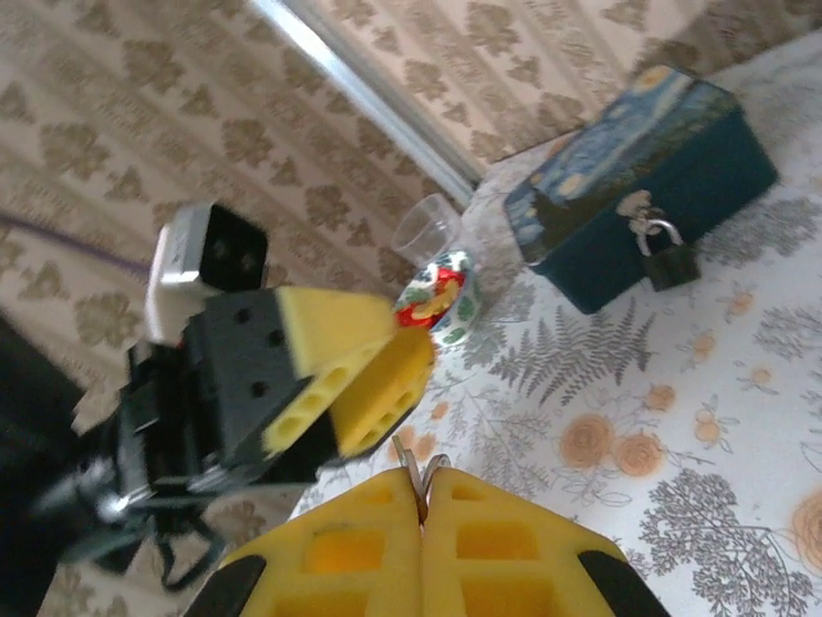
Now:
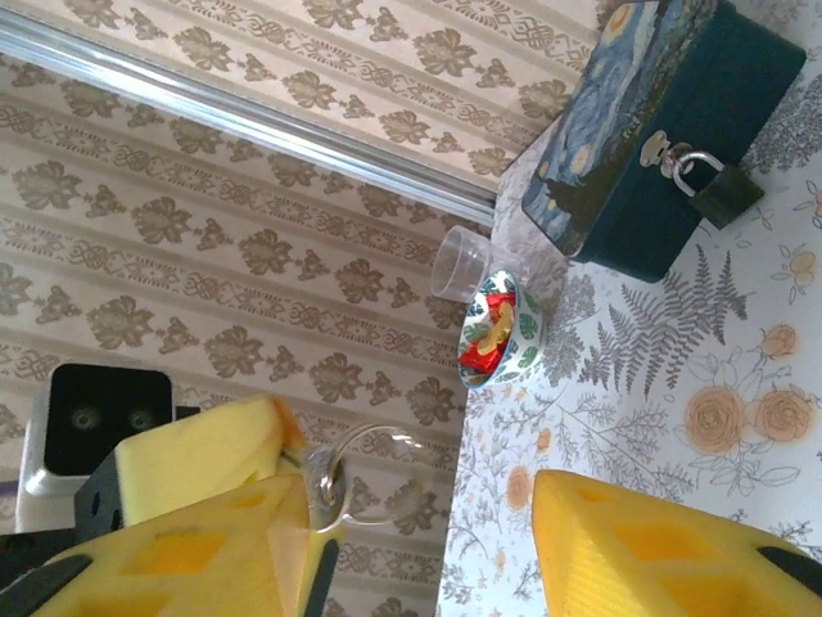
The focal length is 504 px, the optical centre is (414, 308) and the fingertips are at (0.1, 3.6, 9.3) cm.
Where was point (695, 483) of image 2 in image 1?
[550, 486]
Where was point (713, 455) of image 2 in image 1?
[573, 468]
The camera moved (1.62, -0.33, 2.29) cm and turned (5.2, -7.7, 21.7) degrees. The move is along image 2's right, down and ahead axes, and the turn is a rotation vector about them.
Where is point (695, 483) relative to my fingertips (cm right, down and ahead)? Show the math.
Same point in image 1: (550, 486)
Lens distortion: small, but the parallax is too slight for a reliable depth
Depth: about 29.2 cm
Right of the camera: about 16.5 cm
Down from the camera: about 10.3 cm
From the fingertips = (right, down, depth) - fingertips = (16.5, 10.3, 29.2) - (0.1, 3.6, 9.3) = (16.4, 6.7, 19.9) cm
If I closed now, would that point be between the fingertips? no
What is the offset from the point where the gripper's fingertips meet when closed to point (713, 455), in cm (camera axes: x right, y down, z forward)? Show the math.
Same point in image 1: (573, 468)
Lens distortion: small, but the parallax is too slight for a reliable depth
Depth: about 28.6 cm
Right of the camera: about 17.2 cm
Down from the camera: about 8.5 cm
From the fingertips = (right, down, depth) - fingertips = (17.2, 8.5, 28.6) - (0.1, 3.6, 9.3) = (17.1, 4.9, 19.3) cm
If I closed now, would that point be between the fingertips? no
